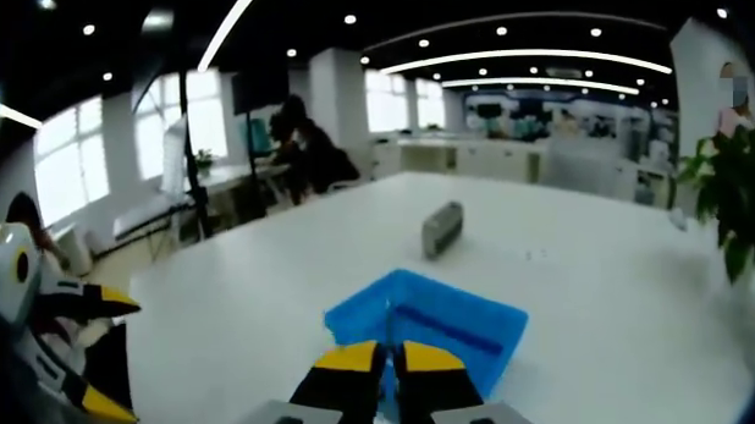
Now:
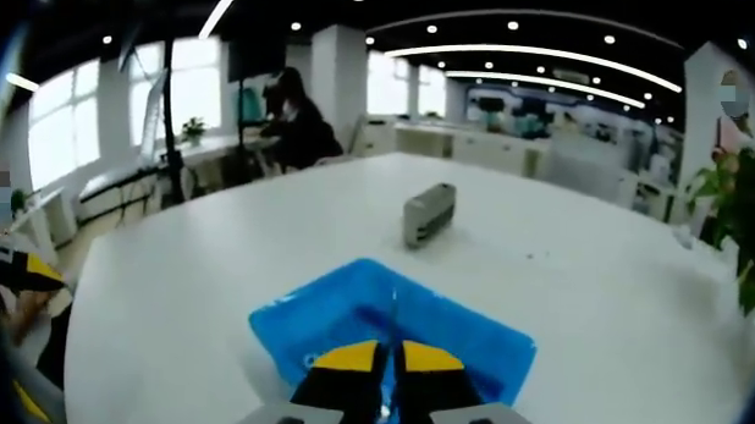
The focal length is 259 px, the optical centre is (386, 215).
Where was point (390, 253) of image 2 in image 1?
[414, 264]
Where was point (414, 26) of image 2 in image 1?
[407, 41]
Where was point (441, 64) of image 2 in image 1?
[436, 75]
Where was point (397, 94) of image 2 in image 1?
[397, 110]
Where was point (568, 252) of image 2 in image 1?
[565, 248]
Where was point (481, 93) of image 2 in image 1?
[479, 100]
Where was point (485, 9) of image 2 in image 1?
[474, 18]
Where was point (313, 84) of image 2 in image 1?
[314, 108]
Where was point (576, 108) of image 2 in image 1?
[572, 103]
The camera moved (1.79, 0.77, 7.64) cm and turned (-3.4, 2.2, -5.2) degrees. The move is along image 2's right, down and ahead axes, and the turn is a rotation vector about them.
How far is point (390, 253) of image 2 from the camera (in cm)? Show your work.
In image 1: (414, 264)
Lens distortion: small
With the camera's turn undone = (414, 264) rotated by (3.4, -2.2, 5.2) degrees = (400, 250)
Disparity in x = 400 - 390 = 10 px
Pixels from centre = 400 - 386 = 14 px
Depth = (focal length · move right - pixels from centre · move ahead) / disparity = (259 · 1.79 - 14 · 7.64) / 10 = (463.61 - 106.96) / 10 = 356.65 / 10 = 35.7 cm
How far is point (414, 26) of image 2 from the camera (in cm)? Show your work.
In image 1: (407, 41)
Lens distortion: too large to triangulate
Estimated depth ≈ 360.5 cm
